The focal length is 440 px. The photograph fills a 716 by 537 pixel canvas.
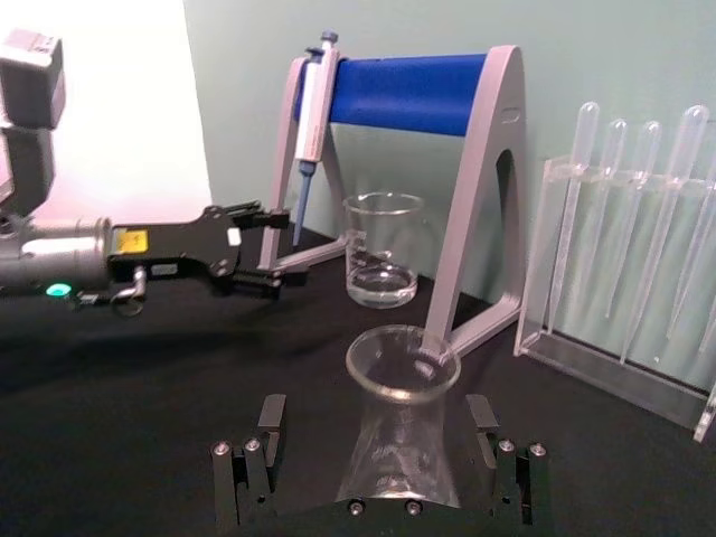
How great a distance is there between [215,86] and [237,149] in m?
0.139

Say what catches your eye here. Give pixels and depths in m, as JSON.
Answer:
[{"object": "flask", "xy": [402, 430], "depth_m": 0.171}]

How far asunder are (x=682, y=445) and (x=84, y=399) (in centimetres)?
47.5

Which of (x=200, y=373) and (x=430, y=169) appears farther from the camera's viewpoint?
(x=430, y=169)

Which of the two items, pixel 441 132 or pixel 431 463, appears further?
pixel 441 132

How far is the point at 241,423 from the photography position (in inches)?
13.59

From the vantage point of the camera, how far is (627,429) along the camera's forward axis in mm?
337

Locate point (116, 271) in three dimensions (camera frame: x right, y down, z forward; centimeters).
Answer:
(-18.0, 0.2, 33.1)

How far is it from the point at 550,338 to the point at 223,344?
329 millimetres

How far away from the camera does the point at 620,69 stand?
1.196 ft

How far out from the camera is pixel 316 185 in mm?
738

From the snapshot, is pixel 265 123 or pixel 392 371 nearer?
pixel 392 371

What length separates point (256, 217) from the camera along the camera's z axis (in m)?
0.403

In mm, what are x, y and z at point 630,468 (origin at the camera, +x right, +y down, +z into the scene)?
(192, 139, 304)

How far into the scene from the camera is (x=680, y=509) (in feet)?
0.903

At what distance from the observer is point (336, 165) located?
2.010ft

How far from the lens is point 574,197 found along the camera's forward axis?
0.376 metres

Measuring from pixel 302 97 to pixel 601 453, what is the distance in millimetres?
448
